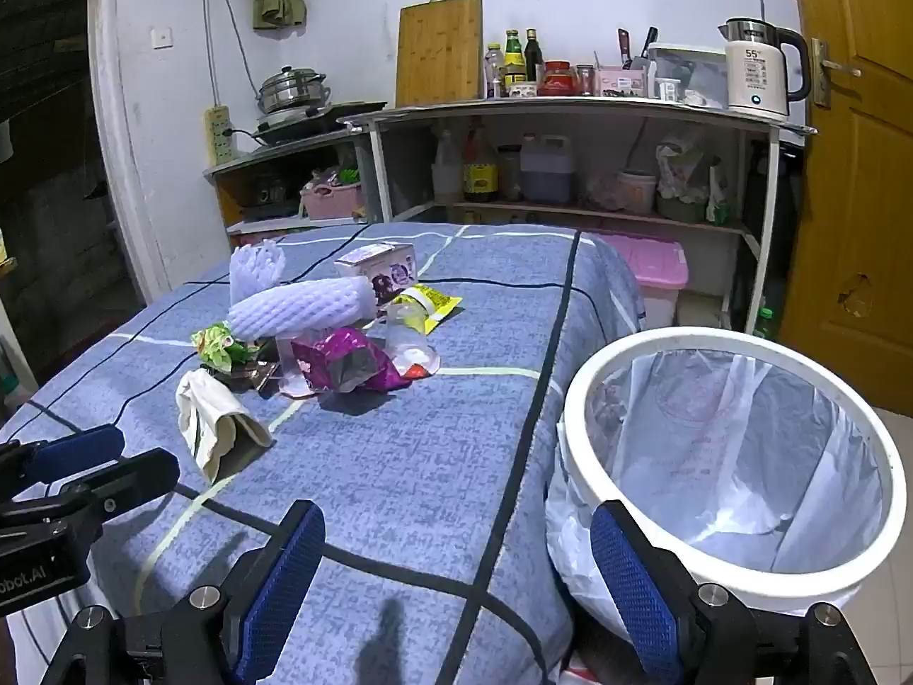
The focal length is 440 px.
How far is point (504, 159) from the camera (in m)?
1.220
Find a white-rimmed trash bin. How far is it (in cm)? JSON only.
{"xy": [749, 465], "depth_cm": 32.8}
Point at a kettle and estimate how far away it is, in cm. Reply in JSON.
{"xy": [749, 81], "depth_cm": 56.1}
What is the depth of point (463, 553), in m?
0.182
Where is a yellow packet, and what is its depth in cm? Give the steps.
Position in the image: (439, 304)
Endpoints: (412, 286), (445, 317)
Size in pixels = √((445 − 412)² + (317 − 286)²) = 45 px
Physical size ≈ 3.8 cm
Depth = focal length × physical size / size in pixels = 440 × 3.8 / 45 = 37.2 cm
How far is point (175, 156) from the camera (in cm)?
112.2
